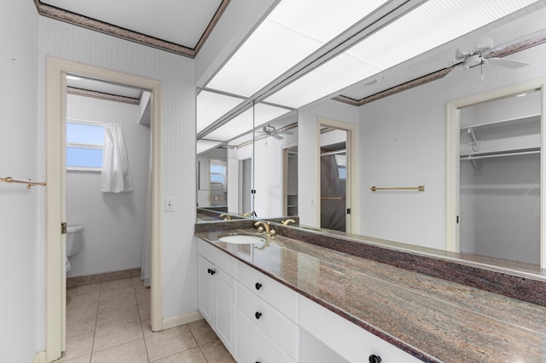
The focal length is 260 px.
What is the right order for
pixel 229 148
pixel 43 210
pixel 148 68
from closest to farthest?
pixel 43 210 < pixel 148 68 < pixel 229 148

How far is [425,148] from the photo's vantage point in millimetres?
1064

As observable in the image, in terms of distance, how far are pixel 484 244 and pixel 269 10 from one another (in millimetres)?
1393

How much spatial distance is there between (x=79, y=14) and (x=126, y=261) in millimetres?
2753

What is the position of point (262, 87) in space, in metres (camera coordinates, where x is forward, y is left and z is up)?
(2.28, 0.09, 0.83)

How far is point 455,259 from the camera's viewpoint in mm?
1032

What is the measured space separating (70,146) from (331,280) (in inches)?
137

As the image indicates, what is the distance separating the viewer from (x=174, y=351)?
1849 mm

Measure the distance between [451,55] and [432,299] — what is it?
0.95 metres

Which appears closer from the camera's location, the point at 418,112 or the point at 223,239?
the point at 418,112

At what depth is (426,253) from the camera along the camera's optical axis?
3.69 ft

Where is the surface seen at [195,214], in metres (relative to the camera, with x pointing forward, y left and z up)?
(2.31, 0.69, -0.29)

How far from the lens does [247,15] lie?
1427mm

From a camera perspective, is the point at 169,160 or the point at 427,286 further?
the point at 169,160

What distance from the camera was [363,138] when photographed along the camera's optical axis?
1327 mm

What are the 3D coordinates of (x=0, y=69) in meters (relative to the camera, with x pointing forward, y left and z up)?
(1.17, 1.23, 0.51)

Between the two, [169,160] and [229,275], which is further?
[169,160]

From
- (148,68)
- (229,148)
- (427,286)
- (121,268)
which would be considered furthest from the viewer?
(121,268)

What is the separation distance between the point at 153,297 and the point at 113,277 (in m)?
1.57

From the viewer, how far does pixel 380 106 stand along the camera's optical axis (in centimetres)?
130

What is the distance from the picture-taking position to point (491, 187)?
82 cm

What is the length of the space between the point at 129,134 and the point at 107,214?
1074mm

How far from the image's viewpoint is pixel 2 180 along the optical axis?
1.12 meters
